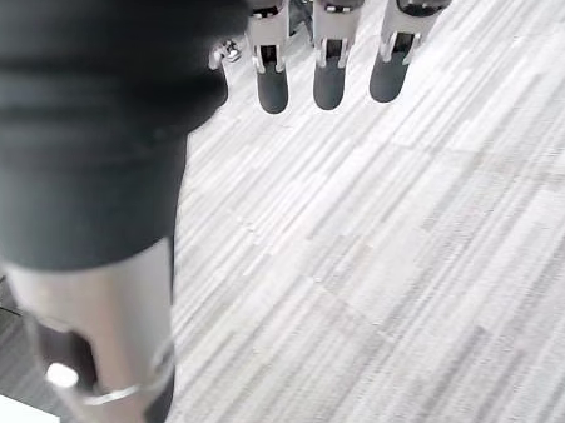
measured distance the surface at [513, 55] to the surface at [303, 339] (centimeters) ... 89
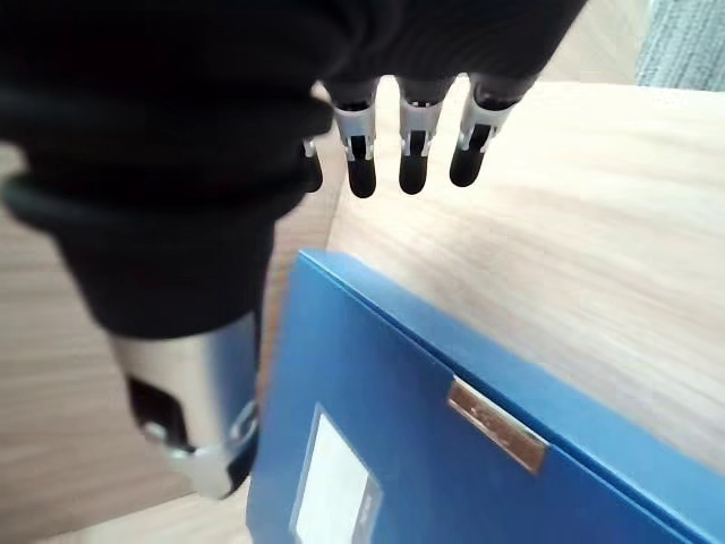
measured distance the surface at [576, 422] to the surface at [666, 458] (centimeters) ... 3
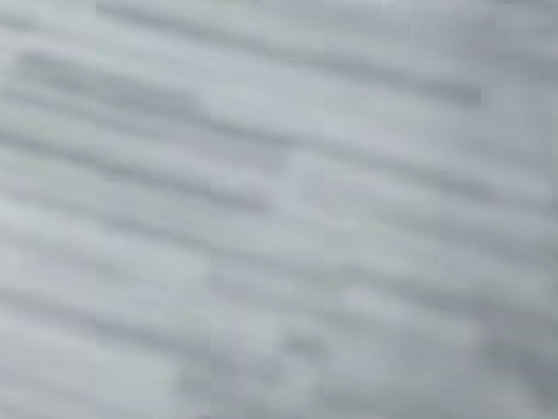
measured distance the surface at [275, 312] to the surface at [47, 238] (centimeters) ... 25
